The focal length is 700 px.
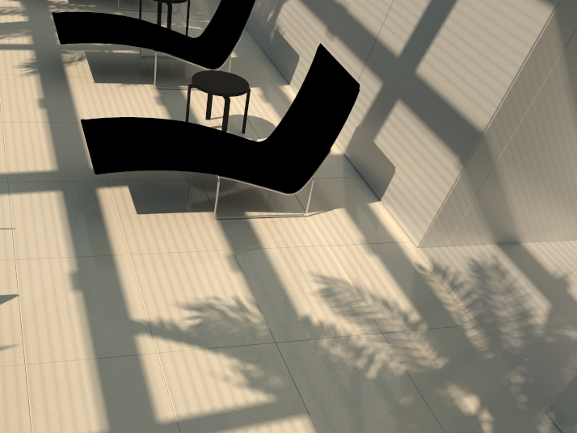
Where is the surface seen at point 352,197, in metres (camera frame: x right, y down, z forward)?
(0.59, -0.16, 6.77)

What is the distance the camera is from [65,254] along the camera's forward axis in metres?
5.25

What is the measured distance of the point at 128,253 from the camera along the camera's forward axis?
5412 millimetres

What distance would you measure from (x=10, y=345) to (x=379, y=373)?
2.41m

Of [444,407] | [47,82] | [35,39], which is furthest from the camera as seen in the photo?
[35,39]

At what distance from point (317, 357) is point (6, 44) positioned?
5.85 m

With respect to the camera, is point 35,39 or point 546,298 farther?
point 35,39

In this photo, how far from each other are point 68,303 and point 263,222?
194cm

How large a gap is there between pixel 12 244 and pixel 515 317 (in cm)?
387

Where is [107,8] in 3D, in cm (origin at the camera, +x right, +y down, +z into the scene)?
(-242, -271, 1018)

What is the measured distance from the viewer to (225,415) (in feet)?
13.5

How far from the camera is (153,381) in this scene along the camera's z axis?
4251mm

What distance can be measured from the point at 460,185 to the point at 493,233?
2.30ft

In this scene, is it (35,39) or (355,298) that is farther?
(35,39)

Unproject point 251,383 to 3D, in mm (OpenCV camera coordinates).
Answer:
(-231, 1047, 4391)

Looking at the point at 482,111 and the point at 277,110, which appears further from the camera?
the point at 277,110

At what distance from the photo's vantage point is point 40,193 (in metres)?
5.92

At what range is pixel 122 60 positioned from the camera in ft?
28.5

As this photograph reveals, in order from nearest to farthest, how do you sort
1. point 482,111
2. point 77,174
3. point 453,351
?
point 453,351, point 482,111, point 77,174

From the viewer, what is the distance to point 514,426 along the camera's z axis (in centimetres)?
446

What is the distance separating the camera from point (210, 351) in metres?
4.59

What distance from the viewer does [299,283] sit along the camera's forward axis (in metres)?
5.44

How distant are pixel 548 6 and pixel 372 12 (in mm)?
2360
